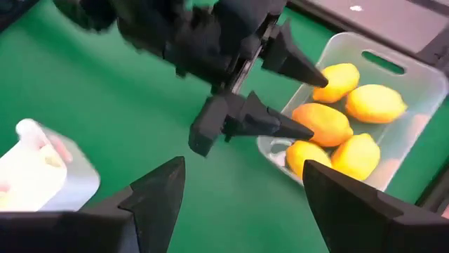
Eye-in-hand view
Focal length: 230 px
Viewed through the wrist-mounted camera, the yellow lemon at (342, 74) is displaced vertically from the gripper's boresight by 0.016 m up.
In the end effector's own frame, reaching the lemon basket at (418, 81) takes a move of 0.222 m right, 0.012 m up and 0.180 m forward.
Only counting the approach direction, the yellow lemon at (342, 74) is forward of the fingertip plane by 0.212 m.
Horizontally, the yellow lemon at (342, 74) is offset from the gripper to the right.
